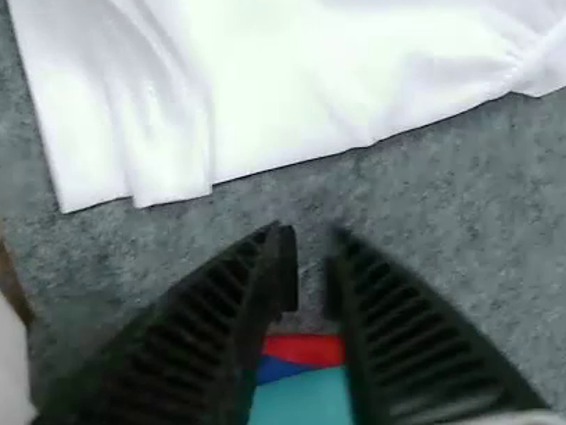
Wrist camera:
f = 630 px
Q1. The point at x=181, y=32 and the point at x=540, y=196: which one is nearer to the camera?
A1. That would be the point at x=181, y=32.

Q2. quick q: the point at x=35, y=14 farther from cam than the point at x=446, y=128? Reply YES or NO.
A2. NO

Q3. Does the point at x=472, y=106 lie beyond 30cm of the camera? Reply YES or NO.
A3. NO

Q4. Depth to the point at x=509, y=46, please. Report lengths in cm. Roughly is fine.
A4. It's roughly 25cm from the lens.

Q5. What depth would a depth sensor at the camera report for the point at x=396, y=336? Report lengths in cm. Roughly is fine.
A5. It's about 10cm away.

